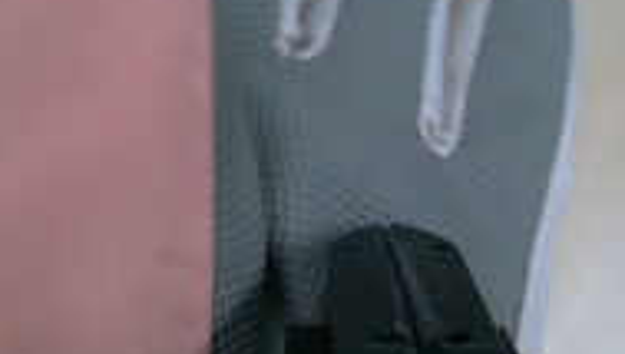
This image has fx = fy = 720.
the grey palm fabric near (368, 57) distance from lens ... 14.6 cm
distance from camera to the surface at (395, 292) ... 9.0 cm
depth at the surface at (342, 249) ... 10.7 cm
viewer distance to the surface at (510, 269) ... 13.3 cm
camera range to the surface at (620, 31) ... 17.2 cm
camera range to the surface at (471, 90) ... 15.1 cm
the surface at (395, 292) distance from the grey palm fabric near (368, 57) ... 6.8 cm
